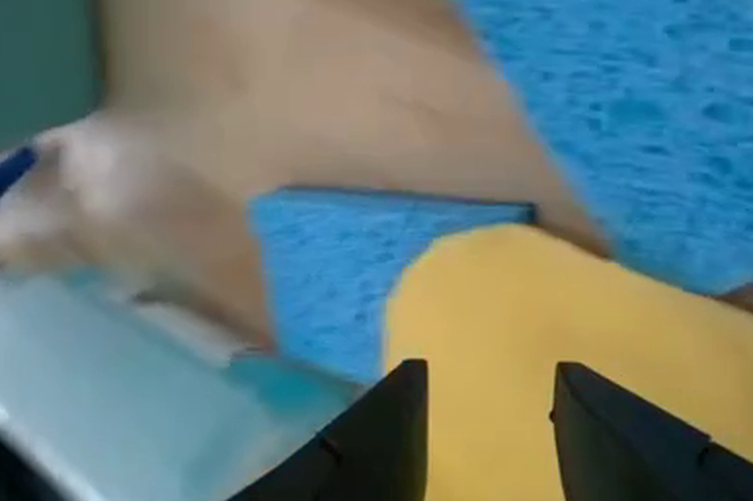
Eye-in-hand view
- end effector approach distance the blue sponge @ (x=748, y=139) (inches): 1.0
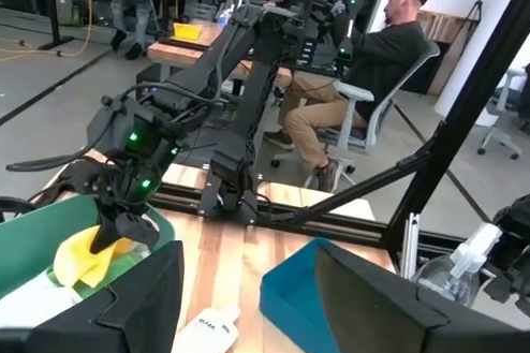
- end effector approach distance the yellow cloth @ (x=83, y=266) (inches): 13.2
